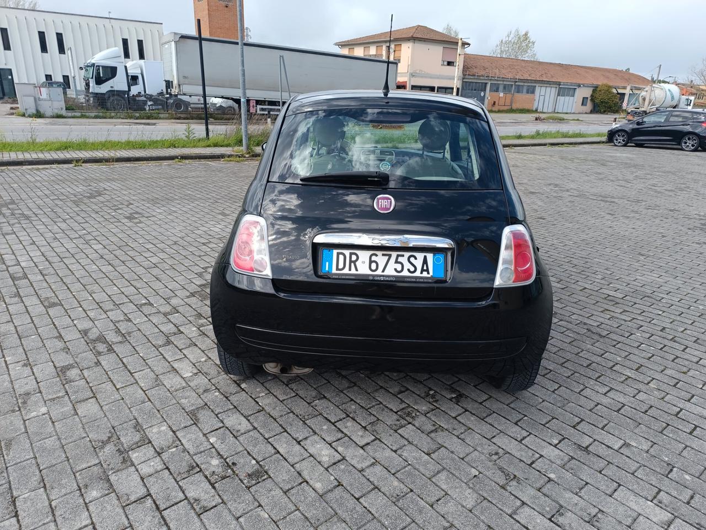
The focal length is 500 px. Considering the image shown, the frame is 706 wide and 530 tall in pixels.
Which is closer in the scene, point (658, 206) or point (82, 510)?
point (82, 510)

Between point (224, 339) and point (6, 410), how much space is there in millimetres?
1282

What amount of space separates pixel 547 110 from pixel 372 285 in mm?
74098

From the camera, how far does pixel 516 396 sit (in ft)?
10.2

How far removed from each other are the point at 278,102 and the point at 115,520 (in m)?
29.5

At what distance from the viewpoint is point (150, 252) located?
5.57 metres

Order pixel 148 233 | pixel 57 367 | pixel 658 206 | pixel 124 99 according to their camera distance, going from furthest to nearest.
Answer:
pixel 124 99 > pixel 658 206 > pixel 148 233 > pixel 57 367

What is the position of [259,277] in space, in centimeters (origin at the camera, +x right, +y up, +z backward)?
(-47, -6, -254)

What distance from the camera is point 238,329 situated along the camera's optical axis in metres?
2.62

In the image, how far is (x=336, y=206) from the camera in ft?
8.39

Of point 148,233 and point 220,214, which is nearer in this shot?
point 148,233

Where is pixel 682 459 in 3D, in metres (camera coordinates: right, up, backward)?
(1.70, -1.00, -2.59)

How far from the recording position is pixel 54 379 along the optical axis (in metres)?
3.08

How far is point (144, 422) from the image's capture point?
8.92 feet

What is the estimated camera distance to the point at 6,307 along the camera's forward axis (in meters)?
4.03

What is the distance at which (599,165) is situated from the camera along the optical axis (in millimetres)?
15328

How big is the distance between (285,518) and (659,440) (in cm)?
205

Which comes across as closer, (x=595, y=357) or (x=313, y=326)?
(x=313, y=326)

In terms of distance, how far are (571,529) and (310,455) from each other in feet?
4.00

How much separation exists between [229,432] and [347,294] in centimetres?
99

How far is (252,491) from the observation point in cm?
228

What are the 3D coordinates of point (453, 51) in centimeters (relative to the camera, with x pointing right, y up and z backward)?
(1276, 2709, -6359)

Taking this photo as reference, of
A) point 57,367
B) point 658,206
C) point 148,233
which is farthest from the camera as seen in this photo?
point 658,206
